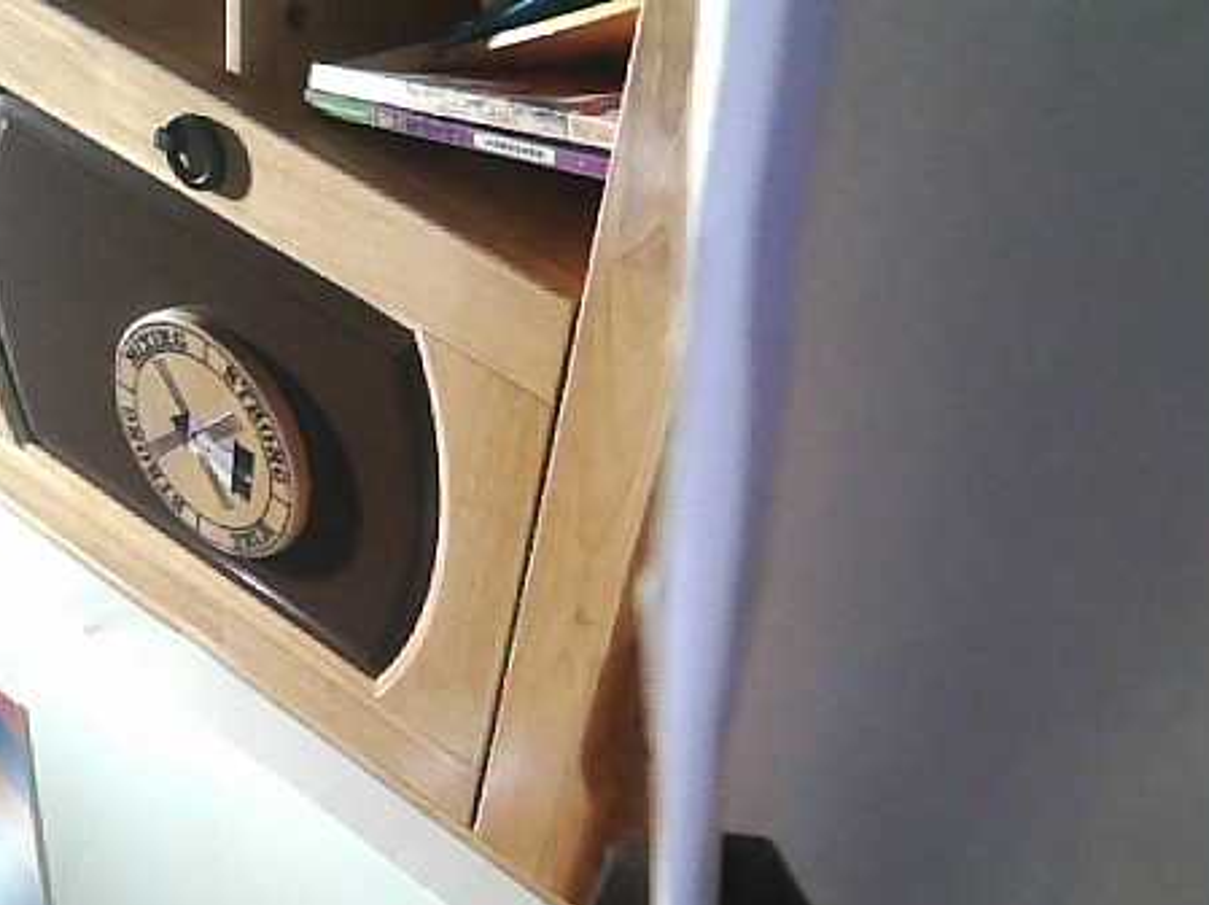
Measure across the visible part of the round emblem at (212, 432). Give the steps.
True span ≈ 17.1 cm
Edges: (143, 316), (281, 547)
Span in the image = √((281 − 143)² + (547 − 316)²) = 269 px
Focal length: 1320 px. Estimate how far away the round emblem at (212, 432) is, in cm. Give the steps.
Depth = focal length × true span ÷ span in the image = 1320 × 17.1 ÷ 269 = 83.9 cm
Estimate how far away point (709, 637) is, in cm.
23.2
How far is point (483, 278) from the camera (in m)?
0.70
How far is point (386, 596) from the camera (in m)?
0.87
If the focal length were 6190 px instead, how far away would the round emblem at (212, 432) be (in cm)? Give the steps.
Depth = focal length × true span ÷ span in the image = 6190 × 17.1 ÷ 269 = 393.5 cm
